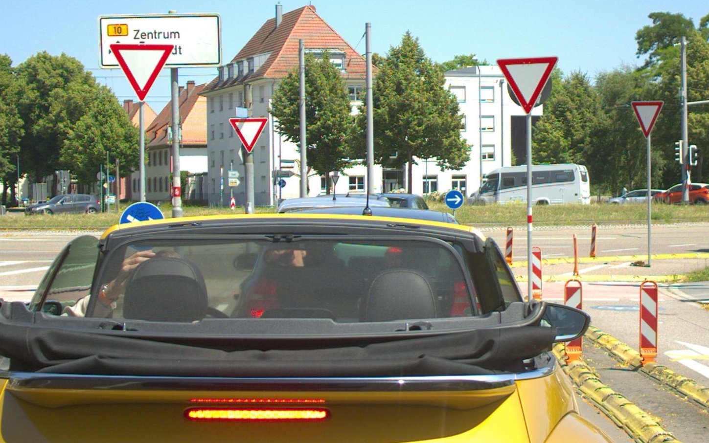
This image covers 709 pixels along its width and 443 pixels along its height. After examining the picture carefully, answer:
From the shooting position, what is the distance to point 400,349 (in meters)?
4.33

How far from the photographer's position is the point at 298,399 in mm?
3632

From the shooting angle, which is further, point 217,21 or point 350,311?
point 217,21

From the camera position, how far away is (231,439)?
3.54 m

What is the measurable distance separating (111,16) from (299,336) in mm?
21064

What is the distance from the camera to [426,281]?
4.65m

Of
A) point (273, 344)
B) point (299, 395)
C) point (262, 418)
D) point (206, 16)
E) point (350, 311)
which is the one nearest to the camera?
point (262, 418)

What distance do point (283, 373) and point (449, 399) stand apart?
374 mm

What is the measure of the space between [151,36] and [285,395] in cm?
2224

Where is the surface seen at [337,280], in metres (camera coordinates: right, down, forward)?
(-0.05, 0.16, 4.66)

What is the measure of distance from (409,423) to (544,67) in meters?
18.3

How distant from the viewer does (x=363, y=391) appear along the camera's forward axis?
3.66 m

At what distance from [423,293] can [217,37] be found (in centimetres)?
2128

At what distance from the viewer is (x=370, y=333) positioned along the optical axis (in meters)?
4.65

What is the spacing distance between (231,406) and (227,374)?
254 millimetres

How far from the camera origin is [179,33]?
83.7 feet

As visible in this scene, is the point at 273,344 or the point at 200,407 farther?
the point at 273,344

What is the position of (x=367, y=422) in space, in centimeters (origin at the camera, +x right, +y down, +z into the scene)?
(3, 41, 340)

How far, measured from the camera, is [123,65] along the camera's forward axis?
2538 cm

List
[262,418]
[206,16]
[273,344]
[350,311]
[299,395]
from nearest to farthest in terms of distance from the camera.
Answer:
1. [262,418]
2. [299,395]
3. [273,344]
4. [350,311]
5. [206,16]

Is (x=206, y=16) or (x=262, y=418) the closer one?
(x=262, y=418)

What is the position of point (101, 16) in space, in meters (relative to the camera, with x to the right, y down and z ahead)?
(-3.84, -3.09, 25.47)

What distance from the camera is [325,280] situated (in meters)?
4.66
